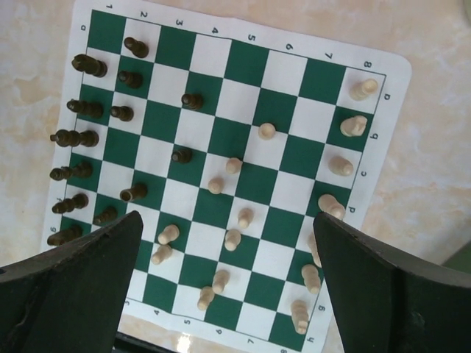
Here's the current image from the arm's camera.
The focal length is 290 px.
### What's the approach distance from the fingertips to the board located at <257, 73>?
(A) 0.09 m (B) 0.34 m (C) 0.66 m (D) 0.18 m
D

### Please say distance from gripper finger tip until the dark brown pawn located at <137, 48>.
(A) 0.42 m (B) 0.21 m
B

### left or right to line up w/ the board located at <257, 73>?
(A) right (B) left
A

